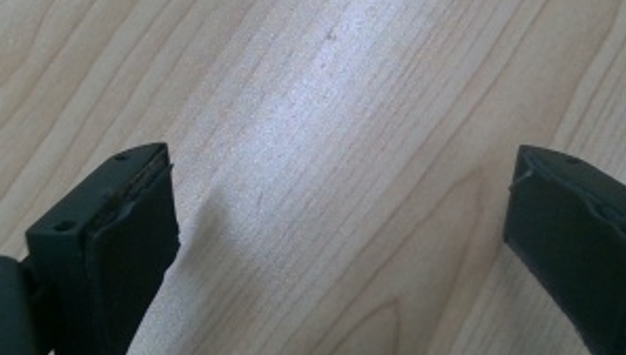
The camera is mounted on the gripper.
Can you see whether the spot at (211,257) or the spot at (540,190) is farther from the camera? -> The spot at (211,257)
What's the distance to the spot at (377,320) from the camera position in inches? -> 4.4 inches
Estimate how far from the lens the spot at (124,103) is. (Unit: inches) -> 5.0 inches
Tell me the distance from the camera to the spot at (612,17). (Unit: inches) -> 5.1 inches
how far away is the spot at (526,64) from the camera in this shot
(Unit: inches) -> 5.0 inches
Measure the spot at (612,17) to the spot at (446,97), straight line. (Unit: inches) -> 2.2 inches
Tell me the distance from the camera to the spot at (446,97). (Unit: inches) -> 4.9 inches
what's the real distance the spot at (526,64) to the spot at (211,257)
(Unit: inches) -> 3.9 inches
